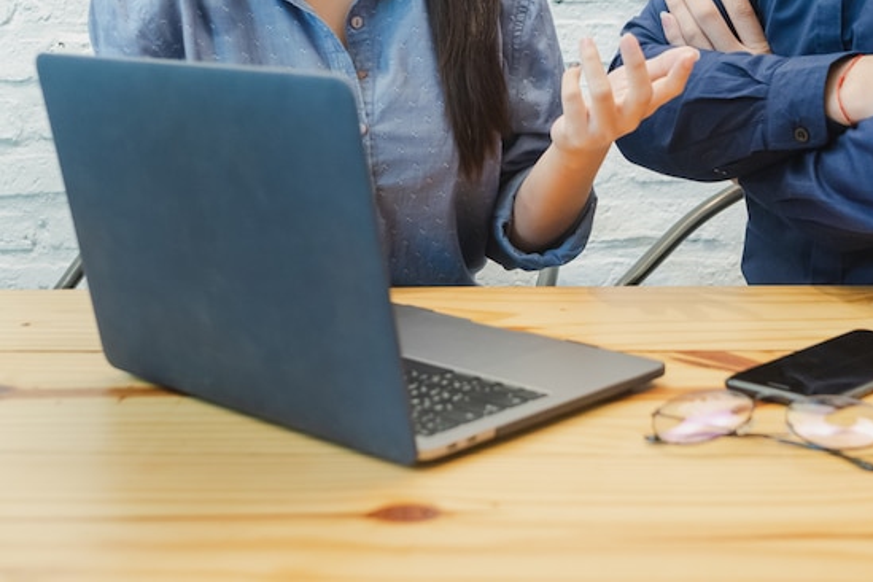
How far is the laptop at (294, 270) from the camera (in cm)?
80.8
